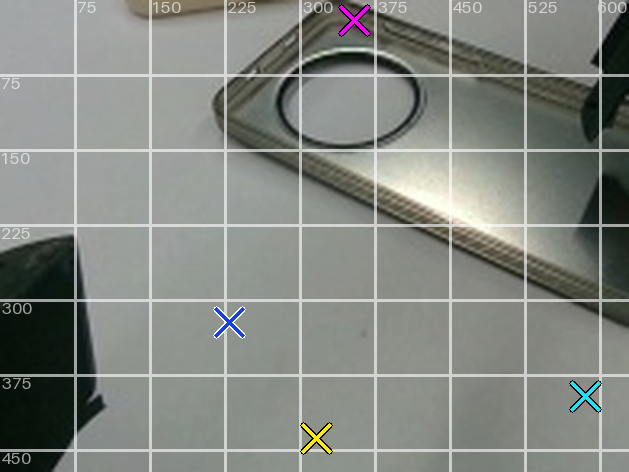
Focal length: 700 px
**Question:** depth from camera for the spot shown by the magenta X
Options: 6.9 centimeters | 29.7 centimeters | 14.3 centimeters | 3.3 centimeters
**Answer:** 29.7 centimeters

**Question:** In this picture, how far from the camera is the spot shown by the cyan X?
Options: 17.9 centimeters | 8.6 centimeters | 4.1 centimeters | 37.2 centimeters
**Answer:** 17.9 centimeters

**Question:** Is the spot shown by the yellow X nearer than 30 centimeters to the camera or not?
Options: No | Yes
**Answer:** Yes

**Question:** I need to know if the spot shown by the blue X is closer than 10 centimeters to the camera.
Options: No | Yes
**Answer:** No

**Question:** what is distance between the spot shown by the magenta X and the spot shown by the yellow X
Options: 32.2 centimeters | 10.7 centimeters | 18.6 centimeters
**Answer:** 18.6 centimeters

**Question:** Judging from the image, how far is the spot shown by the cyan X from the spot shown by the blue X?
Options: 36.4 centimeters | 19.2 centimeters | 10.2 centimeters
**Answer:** 10.2 centimeters

